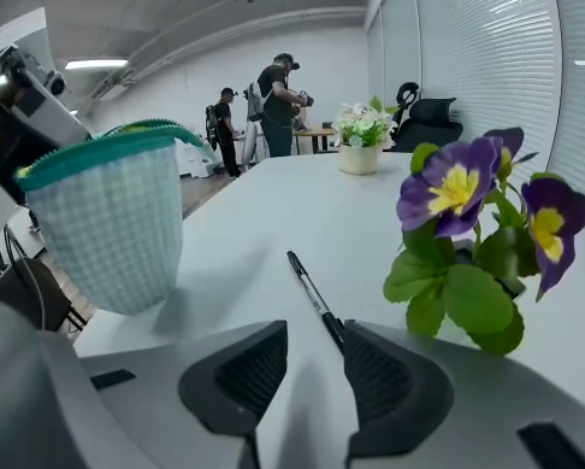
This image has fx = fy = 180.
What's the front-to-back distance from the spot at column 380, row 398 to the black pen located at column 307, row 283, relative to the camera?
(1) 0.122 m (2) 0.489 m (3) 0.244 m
1

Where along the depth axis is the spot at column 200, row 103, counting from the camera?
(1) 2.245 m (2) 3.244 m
2

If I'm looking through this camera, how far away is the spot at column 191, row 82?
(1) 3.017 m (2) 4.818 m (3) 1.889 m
1

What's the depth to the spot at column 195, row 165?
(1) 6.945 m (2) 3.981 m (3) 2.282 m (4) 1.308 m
2

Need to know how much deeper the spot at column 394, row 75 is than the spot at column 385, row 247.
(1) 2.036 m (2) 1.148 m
2

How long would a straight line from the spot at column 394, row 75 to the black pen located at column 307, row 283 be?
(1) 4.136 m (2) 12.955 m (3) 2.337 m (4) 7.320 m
3

